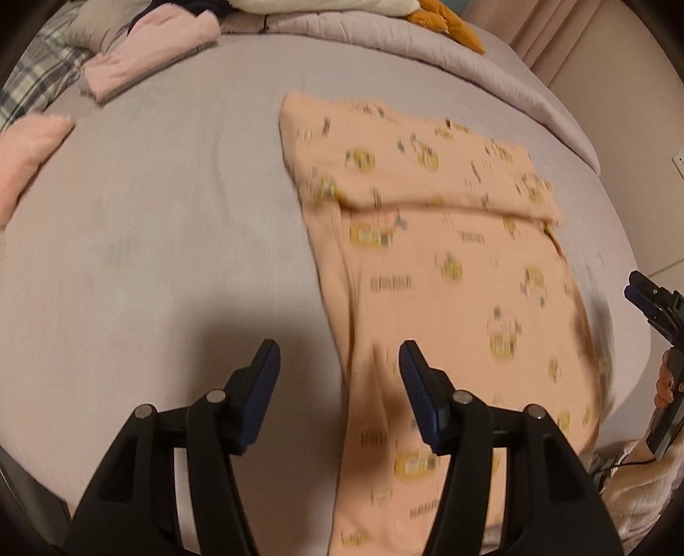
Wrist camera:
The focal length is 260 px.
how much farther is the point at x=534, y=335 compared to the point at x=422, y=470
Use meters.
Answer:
It's 0.063 m deeper.
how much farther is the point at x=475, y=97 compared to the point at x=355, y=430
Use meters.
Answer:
It's 0.261 m deeper.
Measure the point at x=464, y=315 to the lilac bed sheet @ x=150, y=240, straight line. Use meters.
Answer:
That's roughly 0.247 m.
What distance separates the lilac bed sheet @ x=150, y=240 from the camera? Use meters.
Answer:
Roughly 0.155 m from the viewpoint.
